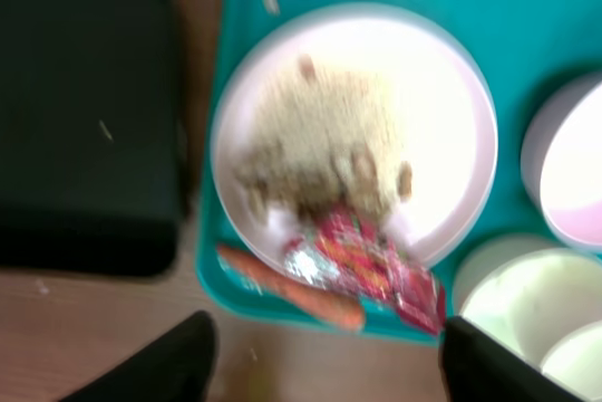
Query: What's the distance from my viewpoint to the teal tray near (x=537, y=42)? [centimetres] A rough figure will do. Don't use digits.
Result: Twenty-three centimetres
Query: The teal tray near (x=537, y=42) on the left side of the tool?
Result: No
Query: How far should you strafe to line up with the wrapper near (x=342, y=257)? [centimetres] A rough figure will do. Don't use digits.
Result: Right by one centimetre
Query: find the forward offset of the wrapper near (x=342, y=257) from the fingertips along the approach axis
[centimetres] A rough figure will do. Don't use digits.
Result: Twelve centimetres
